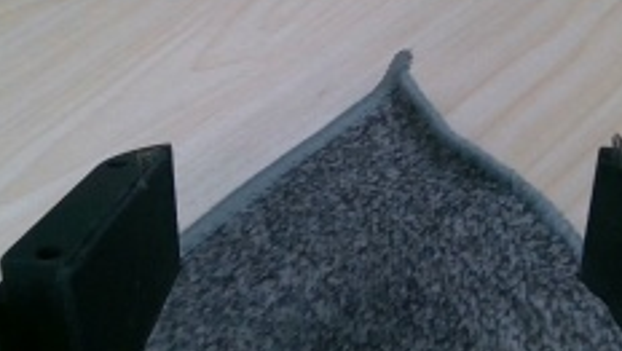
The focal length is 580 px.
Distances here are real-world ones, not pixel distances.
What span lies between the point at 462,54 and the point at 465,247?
68 mm

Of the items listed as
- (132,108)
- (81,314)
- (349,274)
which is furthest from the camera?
(132,108)

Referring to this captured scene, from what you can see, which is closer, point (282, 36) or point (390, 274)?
point (390, 274)

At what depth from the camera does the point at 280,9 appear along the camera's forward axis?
0.659ft

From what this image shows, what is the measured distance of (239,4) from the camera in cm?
20.2

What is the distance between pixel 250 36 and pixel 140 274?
126mm

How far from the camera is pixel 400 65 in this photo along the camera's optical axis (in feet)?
0.63

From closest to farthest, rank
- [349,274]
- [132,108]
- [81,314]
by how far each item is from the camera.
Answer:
[81,314], [349,274], [132,108]

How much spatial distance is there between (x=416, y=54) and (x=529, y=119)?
0.04 metres

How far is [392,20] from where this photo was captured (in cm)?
20.0

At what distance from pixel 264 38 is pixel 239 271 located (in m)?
0.08

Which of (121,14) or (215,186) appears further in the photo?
(121,14)

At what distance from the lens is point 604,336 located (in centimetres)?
15.3

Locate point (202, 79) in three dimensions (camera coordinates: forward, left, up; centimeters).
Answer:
(19.1, 3.5, 3.2)

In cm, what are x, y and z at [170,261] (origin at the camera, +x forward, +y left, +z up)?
(10.0, 2.4, -1.4)

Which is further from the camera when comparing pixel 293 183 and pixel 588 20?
pixel 588 20

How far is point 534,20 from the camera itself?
200 millimetres

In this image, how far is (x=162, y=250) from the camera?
3.77 inches

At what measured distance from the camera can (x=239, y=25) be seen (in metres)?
0.20

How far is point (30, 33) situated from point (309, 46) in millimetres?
94

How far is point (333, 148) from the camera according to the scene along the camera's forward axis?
0.18m

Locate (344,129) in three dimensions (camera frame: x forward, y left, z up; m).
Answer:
(0.183, -0.011, 0.014)

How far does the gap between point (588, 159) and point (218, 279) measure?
119mm
